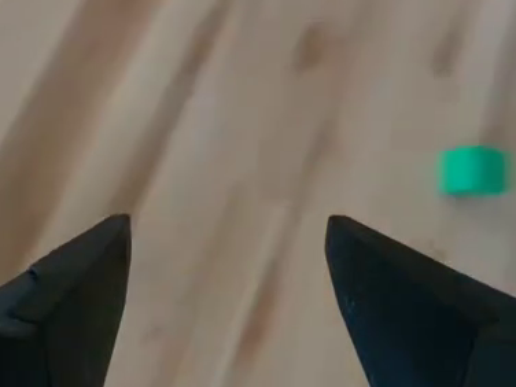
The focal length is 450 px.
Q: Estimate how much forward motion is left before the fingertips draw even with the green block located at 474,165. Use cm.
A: around 18.8 centimeters
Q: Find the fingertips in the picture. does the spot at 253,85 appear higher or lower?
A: higher
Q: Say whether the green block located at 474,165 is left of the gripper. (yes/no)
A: no
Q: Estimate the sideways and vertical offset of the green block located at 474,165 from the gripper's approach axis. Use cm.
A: right: 18.1 centimeters and down: 5.1 centimeters
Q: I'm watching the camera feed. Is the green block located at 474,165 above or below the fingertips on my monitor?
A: above
